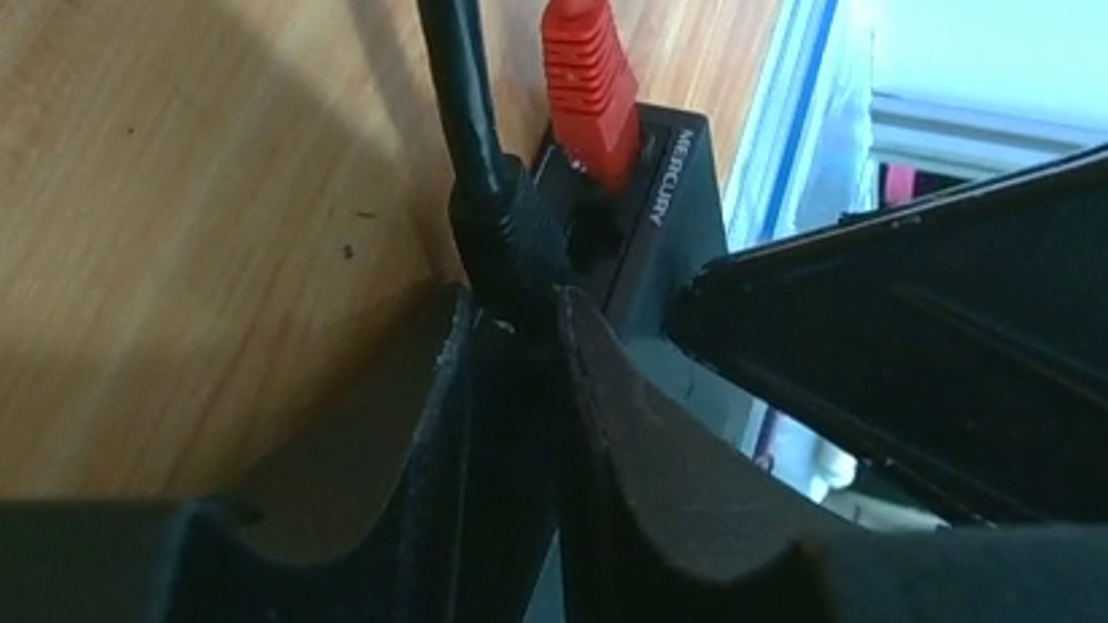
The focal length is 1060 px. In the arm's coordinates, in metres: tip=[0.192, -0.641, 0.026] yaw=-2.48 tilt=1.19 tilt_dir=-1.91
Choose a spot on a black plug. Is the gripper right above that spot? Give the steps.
Black plug: at (513, 241)
Where the gripper would land: (508, 303)
Error right in the picture ≈ -0.009 m
Error up in the picture ≈ 0.015 m
Picture right, in the arm's axes = (cos(yaw), sin(yaw)) = (cos(-2.48), sin(-2.48)) = (-0.789, -0.614)
Picture up, in the arm's axes = (-sin(yaw), cos(yaw)) = (0.614, -0.789)
Move = error right × picture right + error up × picture up = -0.009 × (-0.789, -0.614) + 0.015 × (0.614, -0.789) = (0.016, -0.006) m
Goal = tip + move = (0.192, -0.641) + (0.016, -0.006) = (0.208, -0.647) m
Length of the move = √(0.016² + (-0.006)²) = 0.017 m
Lined up (within 0.02 m)? 0.017 < 0.02, so yes
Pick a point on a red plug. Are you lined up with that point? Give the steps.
Red plug: at (586, 76)
Where the gripper would land: (508, 303)
Error right in the picture ≈ 0.013 m
Error up in the picture ≈ 0.030 m
Picture right, in the arm's axes = (cos(yaw), sin(yaw)) = (cos(-2.48), sin(-2.48)) = (-0.789, -0.614)
Picture up, in the arm's axes = (-sin(yaw), cos(yaw)) = (0.614, -0.789)
Move = error right × picture right + error up × picture up = 0.013 × (-0.789, -0.614) + 0.030 × (0.614, -0.789) = (0.008, -0.032) m
Goal = tip + move = (0.192, -0.641) + (0.008, -0.032) = (0.200, -0.673) m
Length of the move = √(0.008² + (-0.032)²) = 0.033 m
Lined up (within 0.02 m)? 0.033 ≥ 0.02, so no
